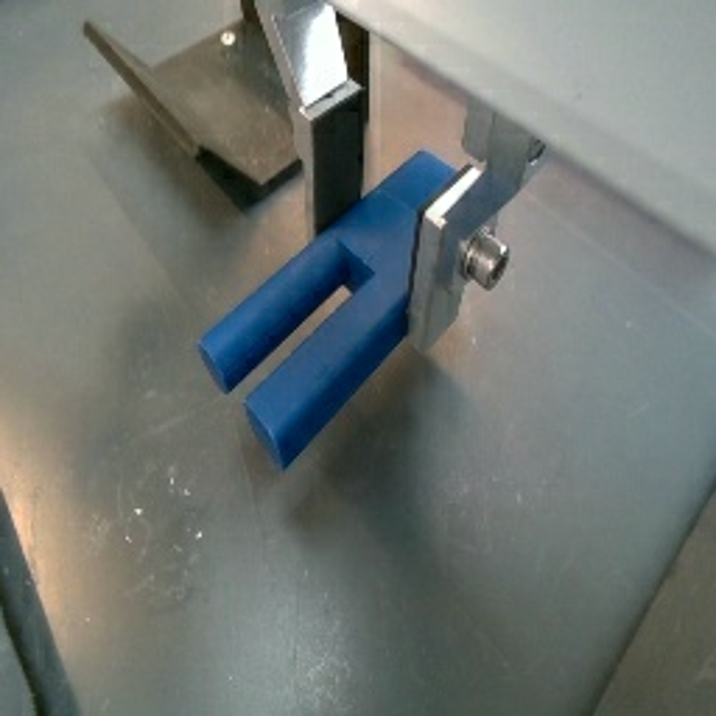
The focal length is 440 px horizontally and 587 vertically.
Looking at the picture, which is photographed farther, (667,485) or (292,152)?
(292,152)

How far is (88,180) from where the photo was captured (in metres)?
0.237

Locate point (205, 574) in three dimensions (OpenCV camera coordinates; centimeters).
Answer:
(-4.8, 5.3, 14.5)

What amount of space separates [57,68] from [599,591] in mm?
373

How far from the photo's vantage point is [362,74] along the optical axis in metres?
0.235

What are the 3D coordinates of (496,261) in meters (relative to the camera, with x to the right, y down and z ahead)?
(0.036, -0.018, 0.108)

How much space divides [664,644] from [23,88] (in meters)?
0.386

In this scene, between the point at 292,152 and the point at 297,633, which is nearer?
the point at 297,633

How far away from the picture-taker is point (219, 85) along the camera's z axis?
26.2cm

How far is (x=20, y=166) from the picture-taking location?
24.3 cm

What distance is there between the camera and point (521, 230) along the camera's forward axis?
0.213 m

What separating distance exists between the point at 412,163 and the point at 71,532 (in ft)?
0.510

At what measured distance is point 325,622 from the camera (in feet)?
0.452

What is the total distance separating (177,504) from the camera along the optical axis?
15.6 cm

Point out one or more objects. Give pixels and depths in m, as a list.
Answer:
- bench (423, 560): 0.145 m
- grey worktop (507, 532): 0.149 m

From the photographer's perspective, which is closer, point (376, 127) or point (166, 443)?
point (166, 443)

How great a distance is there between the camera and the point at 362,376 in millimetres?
123

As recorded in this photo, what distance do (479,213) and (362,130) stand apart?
4.7cm
